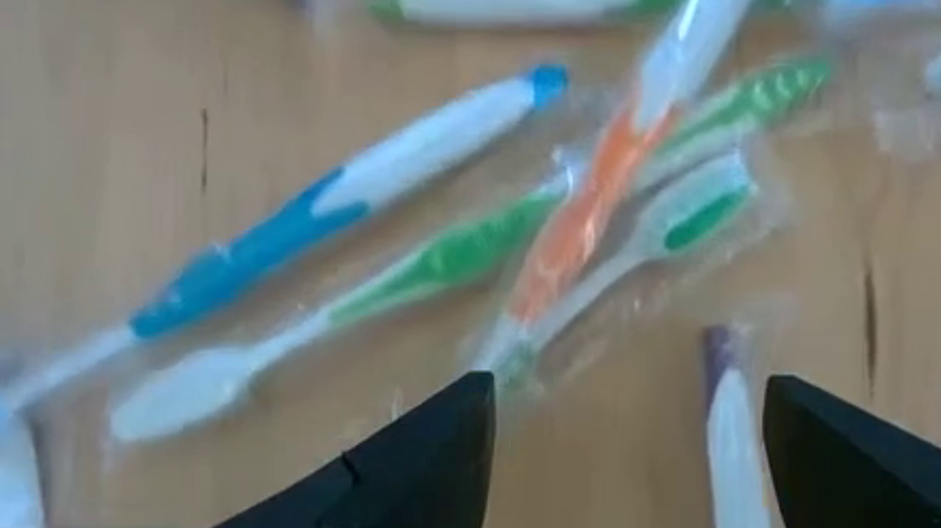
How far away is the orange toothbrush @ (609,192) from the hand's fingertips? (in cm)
6.1
